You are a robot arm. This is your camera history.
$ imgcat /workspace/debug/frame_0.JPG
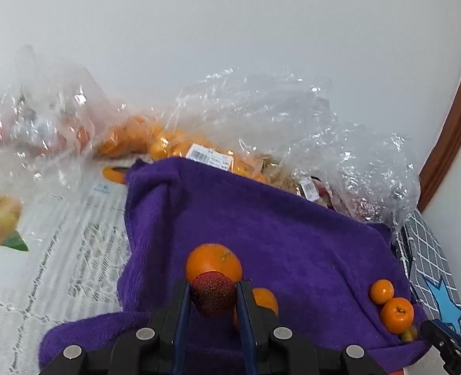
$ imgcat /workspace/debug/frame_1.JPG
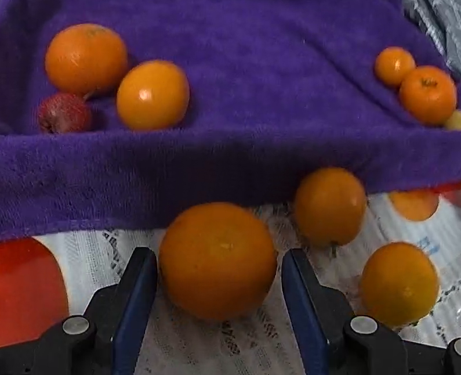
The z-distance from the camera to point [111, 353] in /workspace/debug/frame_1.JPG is 0.072m.
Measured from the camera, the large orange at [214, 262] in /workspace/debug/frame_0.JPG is 0.156m away.
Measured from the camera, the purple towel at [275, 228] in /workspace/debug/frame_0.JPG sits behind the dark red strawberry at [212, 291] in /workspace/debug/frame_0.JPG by 0.170m.
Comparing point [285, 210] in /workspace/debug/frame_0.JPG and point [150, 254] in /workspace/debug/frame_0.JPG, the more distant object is point [285, 210] in /workspace/debug/frame_0.JPG.
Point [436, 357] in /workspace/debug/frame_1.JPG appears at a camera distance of 0.070m.
